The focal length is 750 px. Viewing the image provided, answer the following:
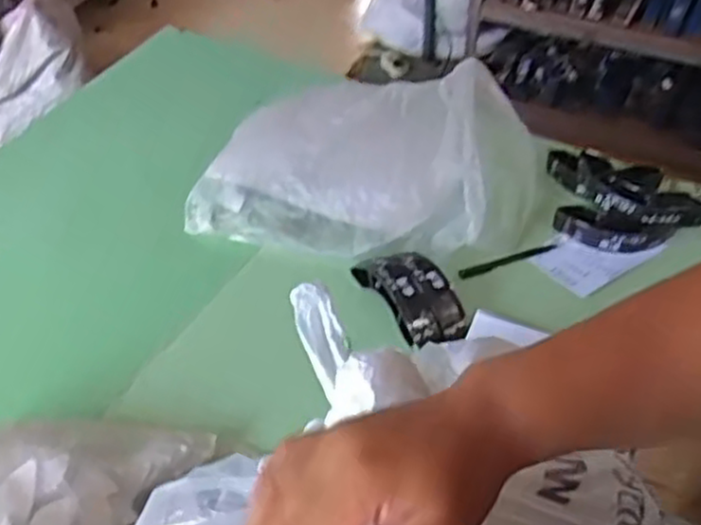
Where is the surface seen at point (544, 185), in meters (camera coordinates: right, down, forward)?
(0.282, -0.110, 1.126)

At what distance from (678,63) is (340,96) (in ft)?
4.161

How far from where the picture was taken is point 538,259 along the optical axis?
100.5 centimetres

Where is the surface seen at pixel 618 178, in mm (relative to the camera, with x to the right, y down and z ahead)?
(350, -107, 1014)

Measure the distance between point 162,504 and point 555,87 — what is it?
6.462 ft

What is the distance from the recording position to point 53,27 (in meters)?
2.157

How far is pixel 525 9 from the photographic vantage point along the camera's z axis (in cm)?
203.5

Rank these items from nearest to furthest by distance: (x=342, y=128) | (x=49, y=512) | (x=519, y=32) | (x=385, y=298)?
(x=49, y=512), (x=385, y=298), (x=342, y=128), (x=519, y=32)

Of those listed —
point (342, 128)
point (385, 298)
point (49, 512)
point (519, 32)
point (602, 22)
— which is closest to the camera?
point (49, 512)

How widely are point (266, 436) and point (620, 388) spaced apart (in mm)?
666

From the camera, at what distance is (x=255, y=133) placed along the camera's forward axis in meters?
1.059

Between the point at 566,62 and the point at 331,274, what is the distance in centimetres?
156.2

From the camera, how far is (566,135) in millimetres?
2124

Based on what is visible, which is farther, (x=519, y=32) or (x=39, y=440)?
(x=519, y=32)

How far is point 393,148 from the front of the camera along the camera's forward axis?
102.7cm

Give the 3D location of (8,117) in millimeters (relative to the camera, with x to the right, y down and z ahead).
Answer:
(-979, -413, 2150)

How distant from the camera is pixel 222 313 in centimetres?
99.5

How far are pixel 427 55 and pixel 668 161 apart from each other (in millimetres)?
854

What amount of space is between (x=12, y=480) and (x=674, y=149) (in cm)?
185.7

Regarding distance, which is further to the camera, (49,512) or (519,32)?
(519,32)

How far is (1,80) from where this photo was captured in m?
2.109

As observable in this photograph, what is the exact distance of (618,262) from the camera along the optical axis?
0.989 meters

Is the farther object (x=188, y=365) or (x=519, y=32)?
(x=519, y=32)
